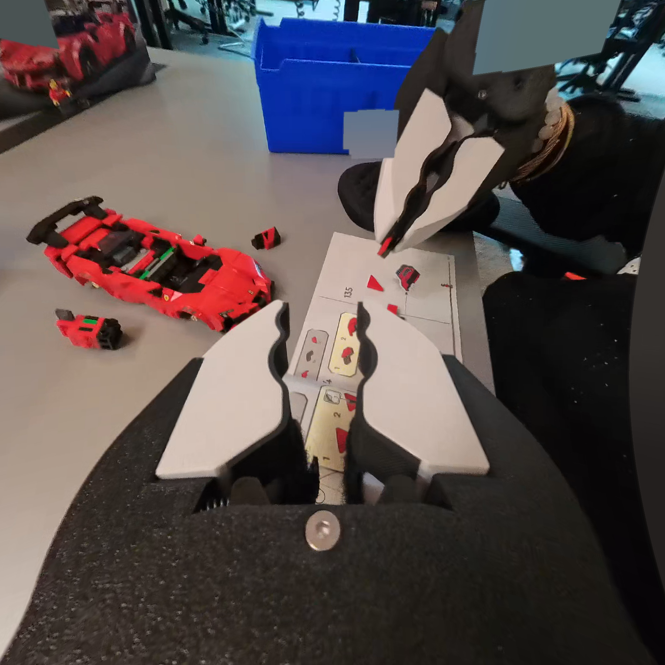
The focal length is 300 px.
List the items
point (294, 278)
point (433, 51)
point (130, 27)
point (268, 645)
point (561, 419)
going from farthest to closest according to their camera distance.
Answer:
1. point (130, 27)
2. point (294, 278)
3. point (561, 419)
4. point (433, 51)
5. point (268, 645)

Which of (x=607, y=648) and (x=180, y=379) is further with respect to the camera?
(x=180, y=379)

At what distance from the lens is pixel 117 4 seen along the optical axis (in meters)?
0.421

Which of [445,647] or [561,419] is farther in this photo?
[561,419]

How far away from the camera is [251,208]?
32.4cm

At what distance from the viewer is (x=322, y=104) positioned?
35.2cm

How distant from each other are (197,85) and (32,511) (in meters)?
0.662

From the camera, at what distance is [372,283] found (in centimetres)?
27.4

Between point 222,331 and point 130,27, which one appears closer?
point 222,331

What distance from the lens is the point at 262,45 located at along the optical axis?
1.371 ft

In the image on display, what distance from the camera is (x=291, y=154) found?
1.319 feet

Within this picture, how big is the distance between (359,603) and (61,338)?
0.266 meters

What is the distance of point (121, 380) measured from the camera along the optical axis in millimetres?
200

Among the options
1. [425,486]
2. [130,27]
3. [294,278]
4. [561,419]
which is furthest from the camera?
[130,27]

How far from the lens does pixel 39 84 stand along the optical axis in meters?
0.394

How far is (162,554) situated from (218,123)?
0.548 m

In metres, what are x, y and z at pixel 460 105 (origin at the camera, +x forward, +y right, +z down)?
(0.190, 0.082, -0.146)

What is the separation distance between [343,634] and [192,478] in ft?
0.126

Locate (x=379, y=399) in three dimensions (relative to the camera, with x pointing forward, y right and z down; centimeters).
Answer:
(8.0, 1.2, 1.7)

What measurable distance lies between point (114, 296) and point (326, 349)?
0.587 ft

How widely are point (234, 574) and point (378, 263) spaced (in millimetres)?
274

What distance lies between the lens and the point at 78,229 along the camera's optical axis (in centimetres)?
23.1

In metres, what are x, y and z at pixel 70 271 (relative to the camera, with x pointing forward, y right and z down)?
(0.221, -0.201, -0.047)
